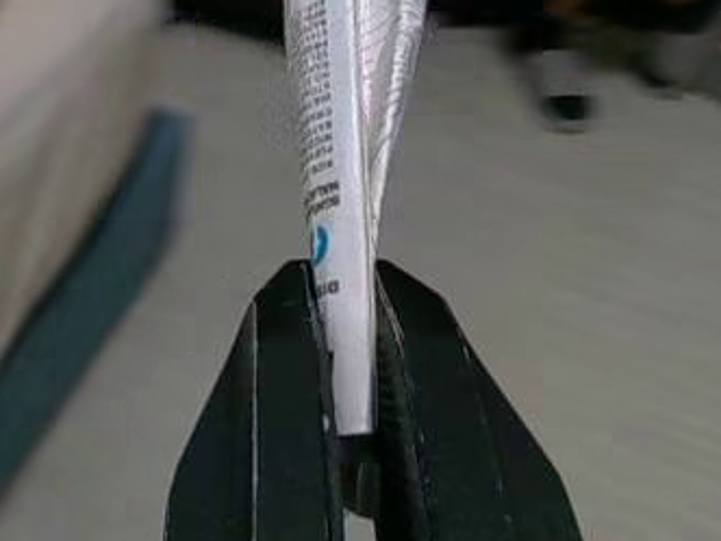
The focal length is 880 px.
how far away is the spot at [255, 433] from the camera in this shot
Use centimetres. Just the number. 7.6
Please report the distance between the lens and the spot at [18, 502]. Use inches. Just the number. 37.0
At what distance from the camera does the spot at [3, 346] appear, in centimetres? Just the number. 74.6
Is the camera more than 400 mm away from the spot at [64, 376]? Yes
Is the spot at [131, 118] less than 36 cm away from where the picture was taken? No
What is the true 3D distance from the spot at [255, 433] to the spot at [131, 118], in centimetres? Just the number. 82.7
